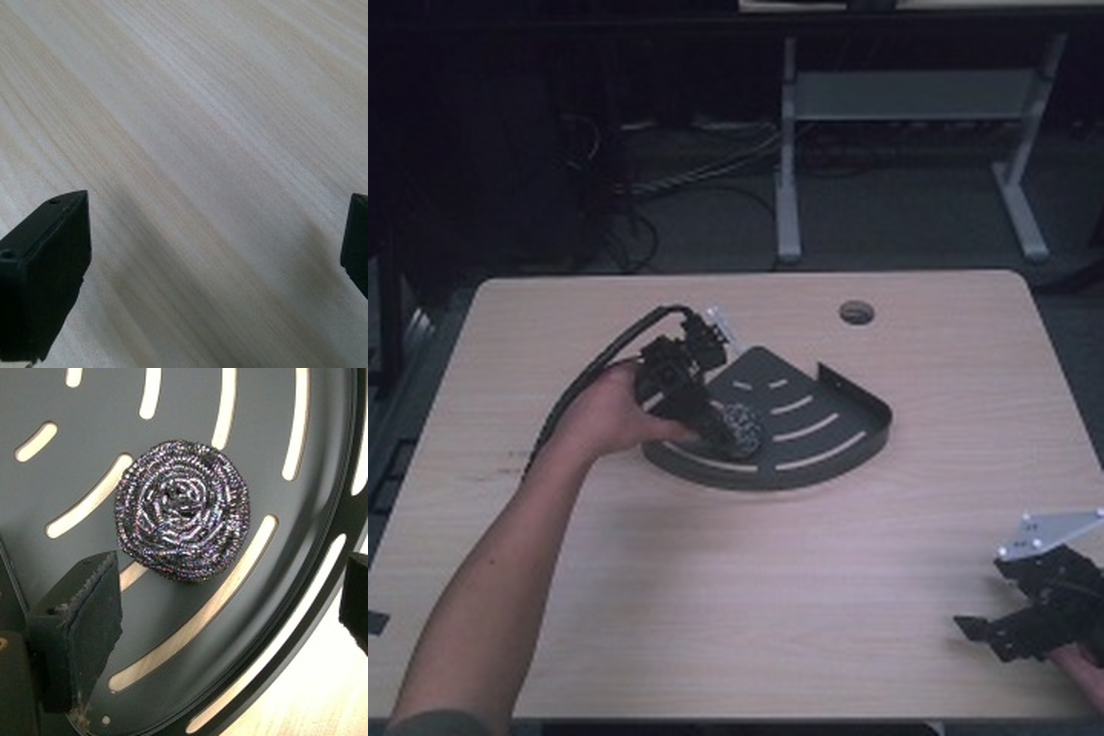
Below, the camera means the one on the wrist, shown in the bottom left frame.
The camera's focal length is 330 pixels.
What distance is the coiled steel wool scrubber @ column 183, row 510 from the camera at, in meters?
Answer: 0.129 meters
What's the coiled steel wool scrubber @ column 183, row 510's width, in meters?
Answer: 0.054 meters
